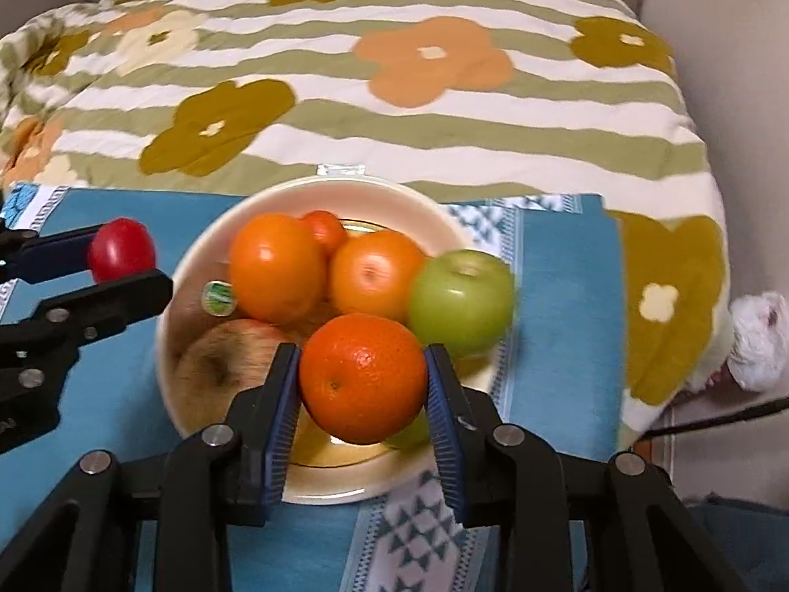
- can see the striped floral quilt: Yes
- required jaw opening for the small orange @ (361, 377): 3 centimeters
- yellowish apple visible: Yes
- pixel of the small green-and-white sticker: (217, 299)
